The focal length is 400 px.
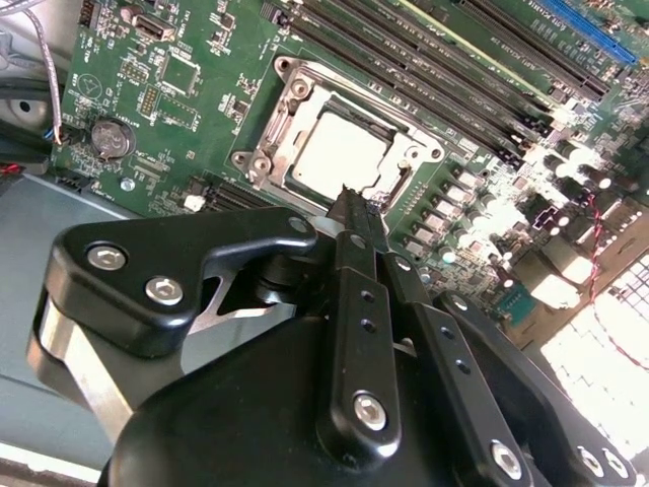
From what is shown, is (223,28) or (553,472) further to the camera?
(223,28)

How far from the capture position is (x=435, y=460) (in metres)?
0.068

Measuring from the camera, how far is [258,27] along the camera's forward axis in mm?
193

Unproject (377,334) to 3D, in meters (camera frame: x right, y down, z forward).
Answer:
(0.011, 0.019, 0.082)

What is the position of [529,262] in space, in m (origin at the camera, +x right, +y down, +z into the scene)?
(0.129, 0.013, 0.249)

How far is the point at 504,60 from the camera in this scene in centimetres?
19.9

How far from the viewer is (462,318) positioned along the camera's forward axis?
11.0 centimetres

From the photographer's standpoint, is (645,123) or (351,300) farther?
(645,123)

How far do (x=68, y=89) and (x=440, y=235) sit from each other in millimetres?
224

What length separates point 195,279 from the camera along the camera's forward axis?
78mm

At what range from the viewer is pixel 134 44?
0.649 ft

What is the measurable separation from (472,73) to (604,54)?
66mm

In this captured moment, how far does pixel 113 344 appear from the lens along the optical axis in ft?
0.229

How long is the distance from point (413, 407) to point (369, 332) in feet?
0.054

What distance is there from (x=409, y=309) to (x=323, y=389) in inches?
1.54

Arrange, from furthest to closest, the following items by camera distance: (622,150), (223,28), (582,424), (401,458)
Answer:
1. (622,150)
2. (223,28)
3. (582,424)
4. (401,458)

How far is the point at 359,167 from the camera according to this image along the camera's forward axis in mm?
220

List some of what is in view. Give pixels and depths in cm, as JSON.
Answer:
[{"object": "cpu cover", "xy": [279, 127], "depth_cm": 21.0}]
